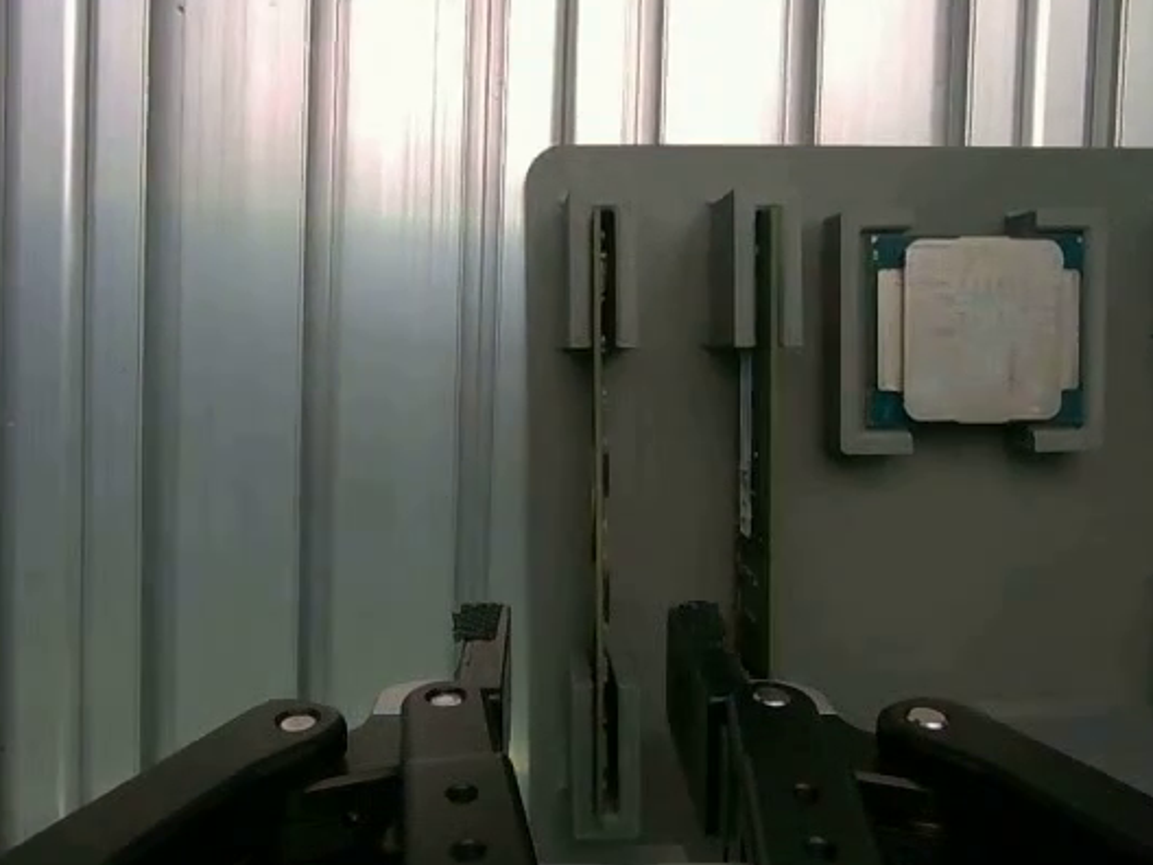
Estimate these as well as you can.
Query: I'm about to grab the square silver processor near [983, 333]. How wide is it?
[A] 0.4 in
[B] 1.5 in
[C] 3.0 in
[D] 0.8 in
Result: [B] 1.5 in
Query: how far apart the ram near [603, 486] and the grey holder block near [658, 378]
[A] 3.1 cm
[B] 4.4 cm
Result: [A] 3.1 cm
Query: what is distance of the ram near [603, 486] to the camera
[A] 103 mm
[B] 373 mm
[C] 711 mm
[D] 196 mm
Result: [D] 196 mm
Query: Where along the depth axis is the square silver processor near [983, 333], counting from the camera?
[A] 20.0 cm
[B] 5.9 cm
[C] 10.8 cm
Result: [A] 20.0 cm
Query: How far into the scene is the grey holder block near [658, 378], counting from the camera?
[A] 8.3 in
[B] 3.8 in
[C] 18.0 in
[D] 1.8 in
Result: [A] 8.3 in
